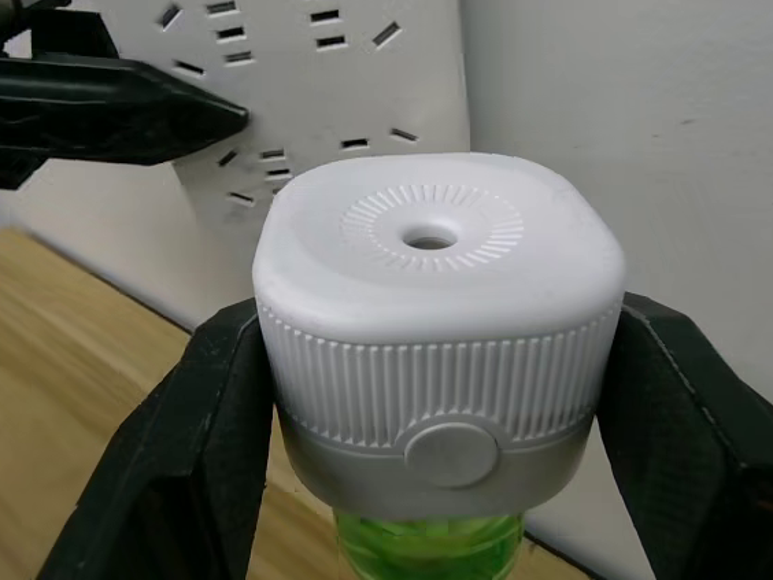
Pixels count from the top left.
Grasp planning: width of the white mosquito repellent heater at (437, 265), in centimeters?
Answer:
5 cm
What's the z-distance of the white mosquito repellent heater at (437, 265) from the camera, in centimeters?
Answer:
8 cm
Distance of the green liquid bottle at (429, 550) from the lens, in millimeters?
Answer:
90 mm
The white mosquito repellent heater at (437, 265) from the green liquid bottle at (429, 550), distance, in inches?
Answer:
2 in
